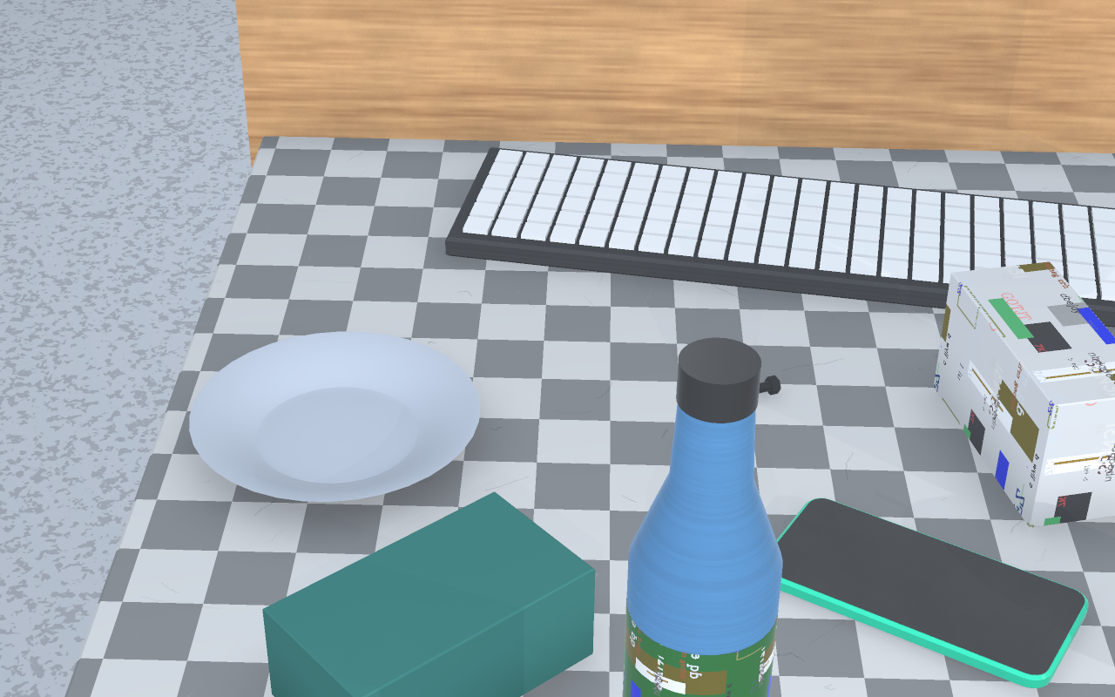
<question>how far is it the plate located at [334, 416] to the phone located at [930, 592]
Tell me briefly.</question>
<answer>Around 340mm, point to point.</answer>
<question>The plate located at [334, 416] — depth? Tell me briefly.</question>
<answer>997mm from the camera.</answer>
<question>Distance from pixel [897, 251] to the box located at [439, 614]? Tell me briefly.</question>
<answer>roughly 466mm</answer>
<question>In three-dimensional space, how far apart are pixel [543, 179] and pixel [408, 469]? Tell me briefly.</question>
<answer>It's about 323mm.</answer>
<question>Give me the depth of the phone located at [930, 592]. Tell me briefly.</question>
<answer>874mm.</answer>
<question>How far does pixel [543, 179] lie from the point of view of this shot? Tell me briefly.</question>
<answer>That's 1207mm.</answer>
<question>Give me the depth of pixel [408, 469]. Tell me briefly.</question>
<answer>Roughly 947mm from the viewpoint.</answer>
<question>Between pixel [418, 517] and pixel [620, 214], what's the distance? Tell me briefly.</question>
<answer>Straight line: 312mm.</answer>
